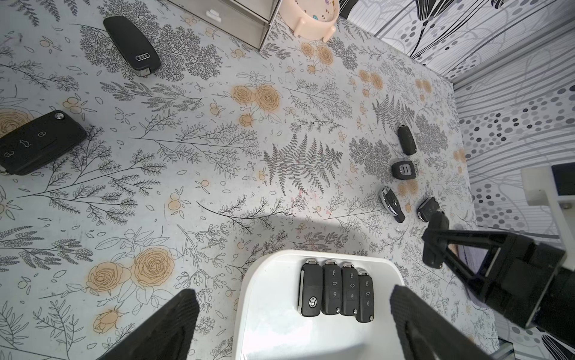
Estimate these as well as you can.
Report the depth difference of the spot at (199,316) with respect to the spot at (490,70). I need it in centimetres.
roughly -38.5 centimeters
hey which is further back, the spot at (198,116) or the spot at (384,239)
the spot at (384,239)
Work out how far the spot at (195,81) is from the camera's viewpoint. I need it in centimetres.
roughly 28.2 centimeters
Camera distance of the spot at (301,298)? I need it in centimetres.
roughly 27.7 centimeters
